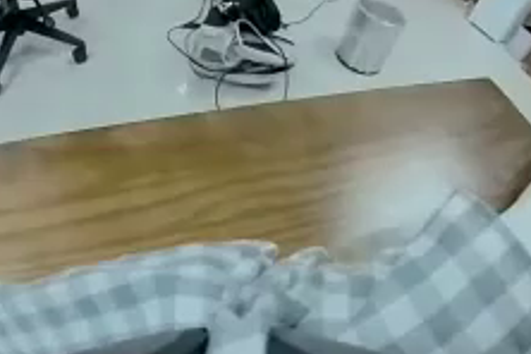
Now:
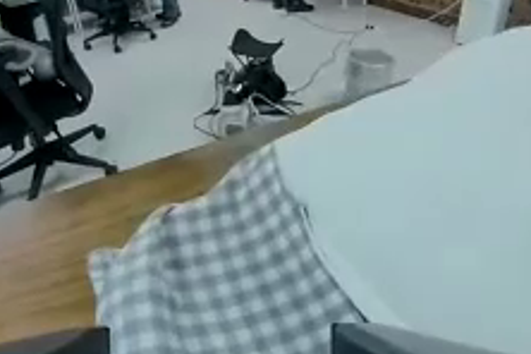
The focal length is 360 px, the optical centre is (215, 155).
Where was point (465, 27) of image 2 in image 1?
[483, 8]
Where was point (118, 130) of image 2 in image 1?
[83, 29]
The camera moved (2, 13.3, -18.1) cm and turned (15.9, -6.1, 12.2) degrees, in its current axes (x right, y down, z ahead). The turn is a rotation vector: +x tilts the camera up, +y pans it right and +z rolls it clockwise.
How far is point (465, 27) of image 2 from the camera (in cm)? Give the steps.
Match in image 1: (483, 8)
Lens distortion: too large to triangulate
Depth by eye ~ 236.9 cm
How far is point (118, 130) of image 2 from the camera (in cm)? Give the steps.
Match in image 1: (83, 29)
Lens distortion: too large to triangulate
Depth by eye ~ 192.7 cm
